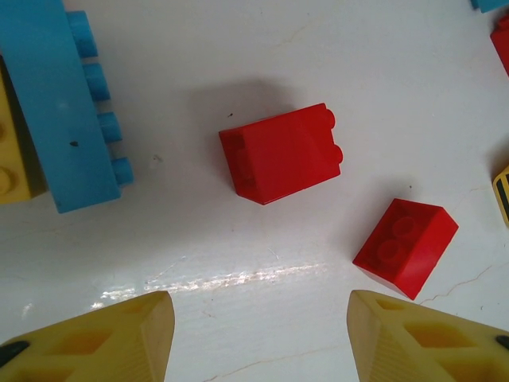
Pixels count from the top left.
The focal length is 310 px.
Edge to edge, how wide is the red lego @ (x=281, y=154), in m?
0.030 m.
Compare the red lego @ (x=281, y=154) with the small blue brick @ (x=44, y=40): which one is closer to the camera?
The small blue brick.
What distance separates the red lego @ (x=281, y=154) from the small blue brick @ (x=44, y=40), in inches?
3.3 in.
